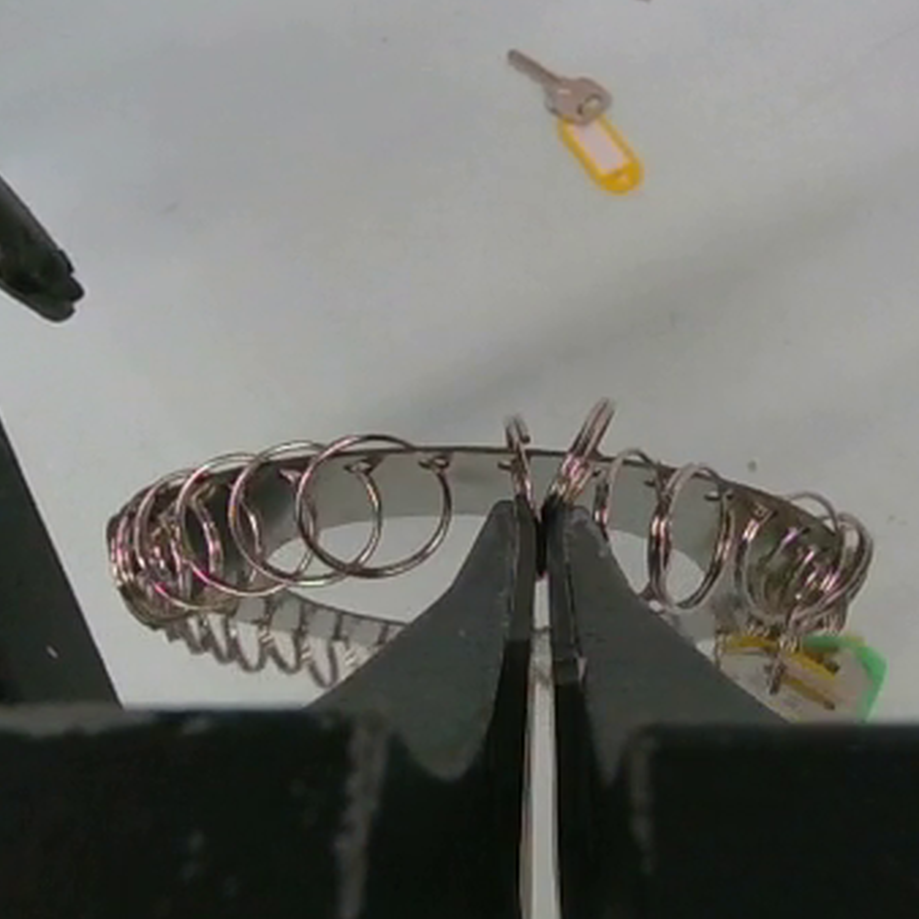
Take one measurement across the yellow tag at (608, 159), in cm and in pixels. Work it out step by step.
Physical span ≈ 3.7 cm
Endpoints: (582, 125), (630, 188)
Span in pixels = √((630 − 582)² + (188 − 125)²) = 79 px
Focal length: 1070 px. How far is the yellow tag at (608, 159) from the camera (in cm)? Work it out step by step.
Depth = focal length × physical span ÷ span in pixels = 1070 × 3.7 ÷ 79 = 50.1 cm
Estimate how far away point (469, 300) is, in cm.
44.1
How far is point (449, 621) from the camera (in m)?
0.10
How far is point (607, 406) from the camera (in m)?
0.42
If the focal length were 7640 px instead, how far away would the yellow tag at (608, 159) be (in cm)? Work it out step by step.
Depth = focal length × physical span ÷ span in pixels = 7640 × 3.7 ÷ 79 = 357.8 cm
